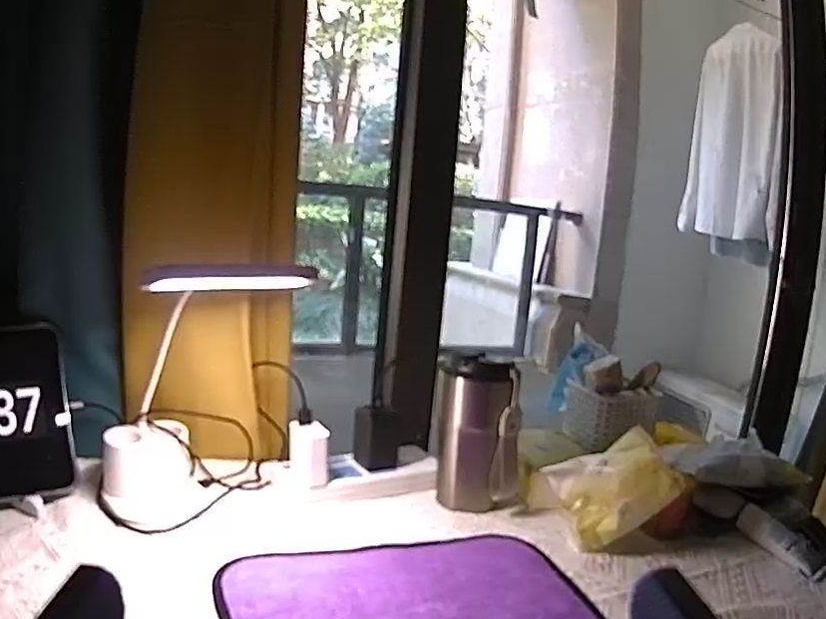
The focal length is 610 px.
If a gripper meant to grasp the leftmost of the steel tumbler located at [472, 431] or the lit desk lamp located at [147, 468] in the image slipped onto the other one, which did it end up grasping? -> The steel tumbler.
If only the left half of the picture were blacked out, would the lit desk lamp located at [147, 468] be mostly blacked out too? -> Yes.
